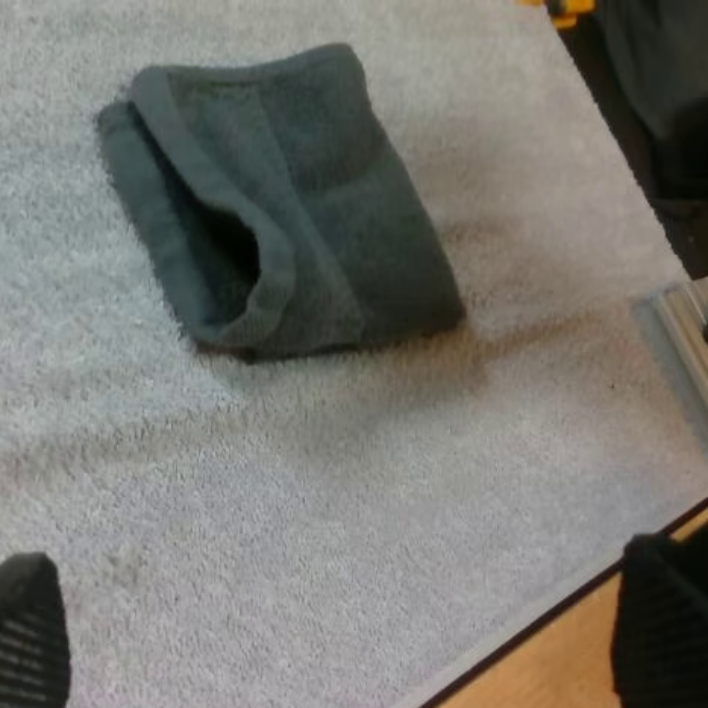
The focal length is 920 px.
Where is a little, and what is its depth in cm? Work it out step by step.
Location: (288, 197)
Edges: (210, 66), (338, 350)
Size in pixels = sqrt((338 - 210)^2 + (350 - 66)^2) = 312 px
True size: about 13.8 cm
Distance from the camera = focal length * true size / size in pixels = 920 * 13.8 / 312 = 40.7 cm
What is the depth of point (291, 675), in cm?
34.8
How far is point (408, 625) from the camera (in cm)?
38.9
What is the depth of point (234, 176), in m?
0.406
